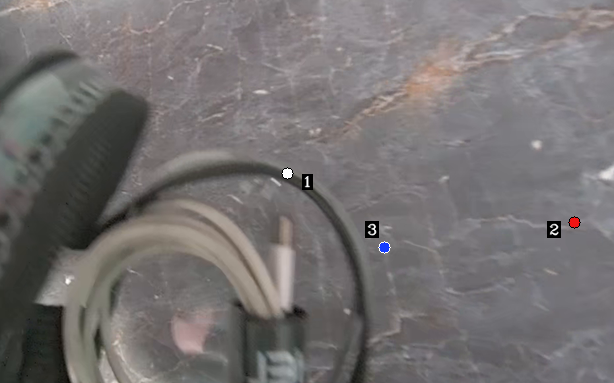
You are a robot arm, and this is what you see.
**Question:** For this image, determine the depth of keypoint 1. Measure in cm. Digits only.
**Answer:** 16.3

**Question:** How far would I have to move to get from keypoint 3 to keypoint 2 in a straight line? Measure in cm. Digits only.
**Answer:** 5.1

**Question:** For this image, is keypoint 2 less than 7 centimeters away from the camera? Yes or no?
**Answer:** no

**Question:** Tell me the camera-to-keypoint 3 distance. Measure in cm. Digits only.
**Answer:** 15.7

